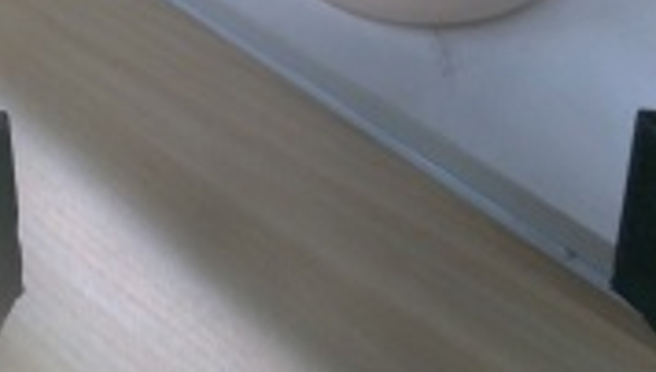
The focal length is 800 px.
depth to the surface at (79, 174)	0.178 m
the surface at (186, 127) camera range	0.187 m
sensor-to-surface at (105, 222) distance	0.172 m
camera distance difference the surface at (1, 16) vs the surface at (458, 292)	0.028 m
